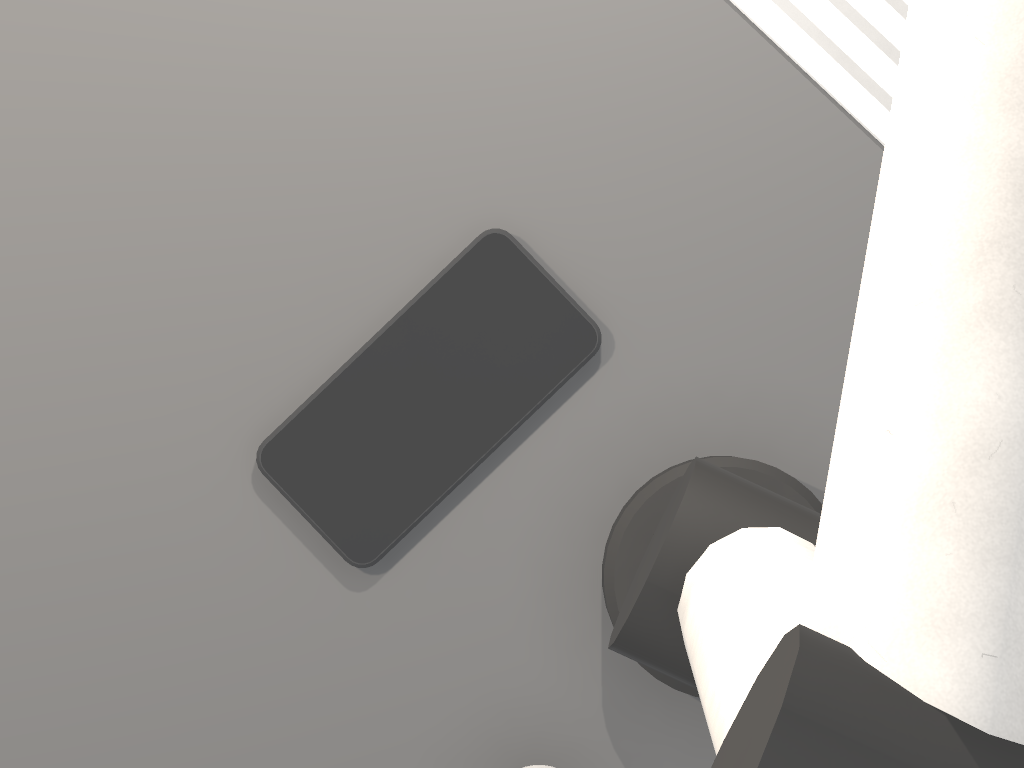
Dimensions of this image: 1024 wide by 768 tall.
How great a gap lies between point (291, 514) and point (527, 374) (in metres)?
0.114

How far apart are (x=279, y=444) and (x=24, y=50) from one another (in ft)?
0.641

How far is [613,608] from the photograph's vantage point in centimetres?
127.5

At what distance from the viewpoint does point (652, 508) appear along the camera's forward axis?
1.273 m

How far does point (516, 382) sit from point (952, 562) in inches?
27.43

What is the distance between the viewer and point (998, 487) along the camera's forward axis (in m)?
0.617

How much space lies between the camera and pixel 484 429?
1.300 meters

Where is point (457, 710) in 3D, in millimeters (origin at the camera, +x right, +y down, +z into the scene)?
(-23, 135, 1307)

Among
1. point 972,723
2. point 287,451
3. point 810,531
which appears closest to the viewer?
point 972,723

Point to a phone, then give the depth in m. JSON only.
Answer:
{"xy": [428, 398], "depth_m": 1.300}

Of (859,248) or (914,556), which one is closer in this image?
(914,556)

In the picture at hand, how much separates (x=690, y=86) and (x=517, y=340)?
0.420 feet

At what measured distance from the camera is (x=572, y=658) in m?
1.308

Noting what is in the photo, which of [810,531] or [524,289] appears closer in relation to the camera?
[810,531]

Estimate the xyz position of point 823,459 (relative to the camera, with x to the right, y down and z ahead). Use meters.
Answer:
(0.129, 0.031, 1.309)

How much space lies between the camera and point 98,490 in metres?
1.308

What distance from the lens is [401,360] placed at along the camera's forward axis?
1.300 metres

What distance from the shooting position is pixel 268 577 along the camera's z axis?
1307 millimetres
